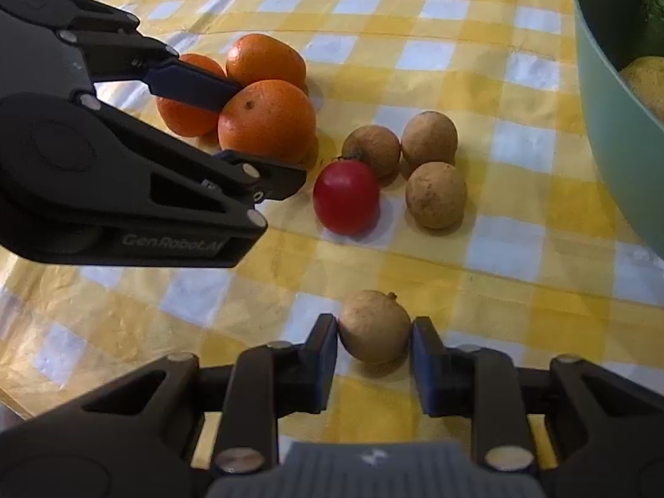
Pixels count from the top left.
[request] If the robot clears objects from right to left in the image, which does it pick first, the orange @ (268, 119) or the brown fruit @ (435, 188)?
[reply] the brown fruit
[request] If this photo were mirrored horizontally, would the orange @ (268, 119) appear to the left or right of the brown fruit @ (435, 188)?
[reply] right
